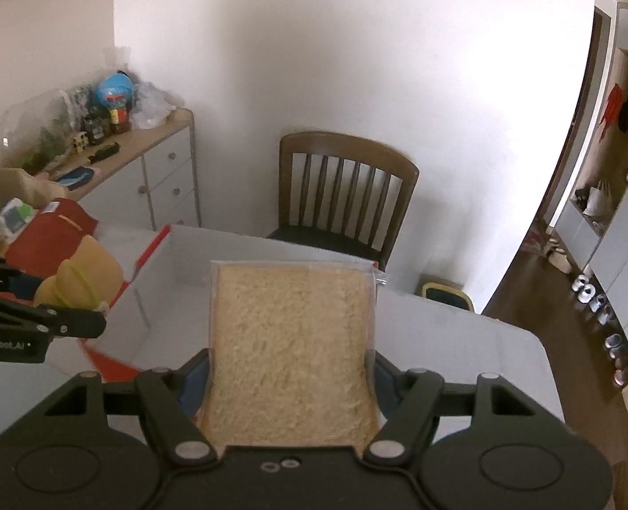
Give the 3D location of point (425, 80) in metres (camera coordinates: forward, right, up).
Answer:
(0.853, 0.339, 0.525)

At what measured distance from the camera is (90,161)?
71.8 cm

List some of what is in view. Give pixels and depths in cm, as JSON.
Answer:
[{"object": "white table", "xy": [475, 357], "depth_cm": 42.2}, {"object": "toy", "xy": [81, 277], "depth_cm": 17.0}, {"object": "box", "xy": [152, 255], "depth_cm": 37.3}, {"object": "sideboard", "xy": [156, 175], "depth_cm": 91.5}]

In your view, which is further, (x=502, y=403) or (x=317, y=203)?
(x=317, y=203)

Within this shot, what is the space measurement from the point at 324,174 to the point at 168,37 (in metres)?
0.743

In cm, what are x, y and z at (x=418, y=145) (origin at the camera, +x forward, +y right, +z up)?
(98.3, 33.8, 35.2)

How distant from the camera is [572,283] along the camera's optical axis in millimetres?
1882

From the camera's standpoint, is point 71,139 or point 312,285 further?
point 71,139

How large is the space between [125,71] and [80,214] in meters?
0.813

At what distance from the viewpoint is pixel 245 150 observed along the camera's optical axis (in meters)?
1.106

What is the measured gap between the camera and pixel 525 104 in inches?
31.57

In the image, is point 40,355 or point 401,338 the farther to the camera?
point 401,338

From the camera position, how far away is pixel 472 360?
41.8 cm

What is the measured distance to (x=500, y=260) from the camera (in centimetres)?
116.4

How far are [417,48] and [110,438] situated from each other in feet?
3.439

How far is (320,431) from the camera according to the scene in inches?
4.10

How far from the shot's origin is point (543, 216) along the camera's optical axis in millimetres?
2481

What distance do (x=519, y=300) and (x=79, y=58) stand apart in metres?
2.448
